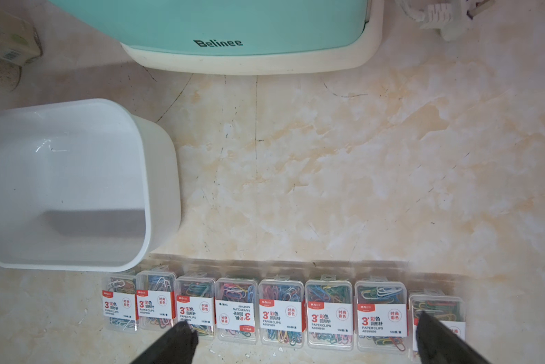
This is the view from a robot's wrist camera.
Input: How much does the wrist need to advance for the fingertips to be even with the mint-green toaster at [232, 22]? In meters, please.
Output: Roughly 0.155 meters.
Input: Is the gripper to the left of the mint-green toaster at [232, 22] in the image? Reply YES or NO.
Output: NO
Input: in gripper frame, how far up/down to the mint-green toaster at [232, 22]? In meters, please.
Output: Up 0.123 meters.
